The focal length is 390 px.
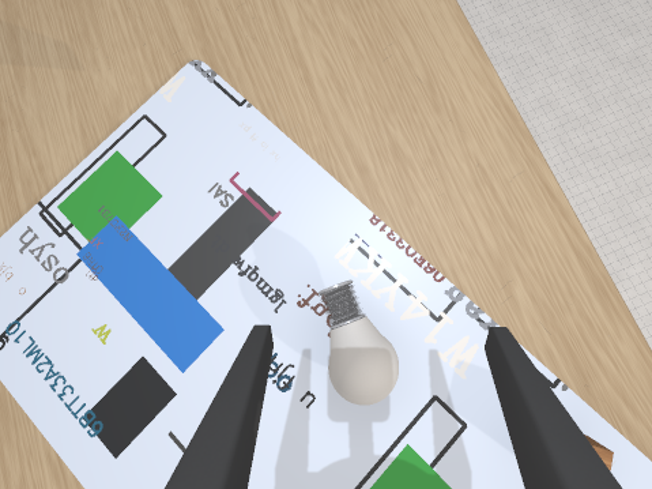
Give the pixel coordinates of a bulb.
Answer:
(357, 350)

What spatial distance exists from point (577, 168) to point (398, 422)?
38.06 inches

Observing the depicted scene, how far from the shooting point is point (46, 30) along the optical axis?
354 mm

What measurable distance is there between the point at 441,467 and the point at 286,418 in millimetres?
109

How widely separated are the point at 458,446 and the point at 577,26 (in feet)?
3.99

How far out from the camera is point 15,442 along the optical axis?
12.05 inches

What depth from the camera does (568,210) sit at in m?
0.28

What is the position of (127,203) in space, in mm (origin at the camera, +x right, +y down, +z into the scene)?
(-157, -33, 319)

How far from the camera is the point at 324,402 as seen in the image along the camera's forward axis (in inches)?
11.07

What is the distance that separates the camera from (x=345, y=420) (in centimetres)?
27.8

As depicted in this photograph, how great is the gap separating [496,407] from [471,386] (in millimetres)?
21

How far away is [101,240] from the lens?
0.32 m

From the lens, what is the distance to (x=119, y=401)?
29.9cm

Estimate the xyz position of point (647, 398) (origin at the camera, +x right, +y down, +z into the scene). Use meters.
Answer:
(0.218, 0.104, 0.259)

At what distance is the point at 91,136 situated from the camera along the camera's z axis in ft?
1.09
